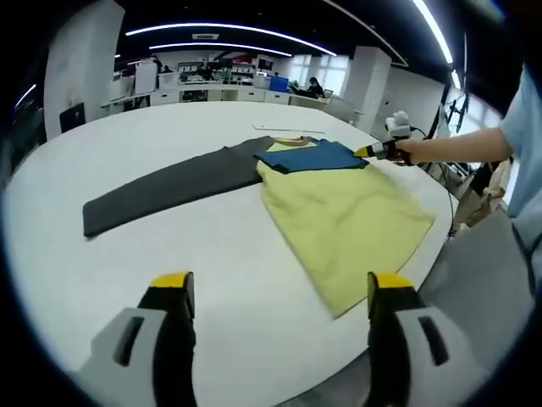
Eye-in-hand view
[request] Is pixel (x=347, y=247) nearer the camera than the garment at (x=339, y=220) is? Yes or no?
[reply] Yes
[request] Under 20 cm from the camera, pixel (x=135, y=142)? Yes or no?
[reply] No
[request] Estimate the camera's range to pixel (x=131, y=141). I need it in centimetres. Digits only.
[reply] 36.6
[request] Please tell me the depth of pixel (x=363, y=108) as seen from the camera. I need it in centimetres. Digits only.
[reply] 343.9
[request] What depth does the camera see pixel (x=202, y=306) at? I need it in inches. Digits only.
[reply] 5.5
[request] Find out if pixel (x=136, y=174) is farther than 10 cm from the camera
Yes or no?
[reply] Yes
